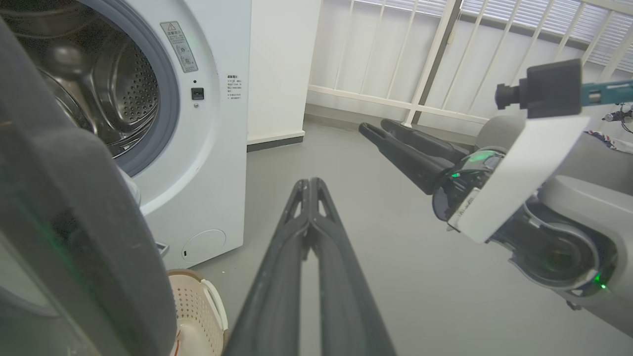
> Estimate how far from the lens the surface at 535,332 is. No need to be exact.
659 mm.
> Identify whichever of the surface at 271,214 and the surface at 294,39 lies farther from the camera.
The surface at 294,39.
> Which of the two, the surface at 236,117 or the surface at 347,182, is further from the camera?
The surface at 347,182.
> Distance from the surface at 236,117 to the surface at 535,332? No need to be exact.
1003 mm.
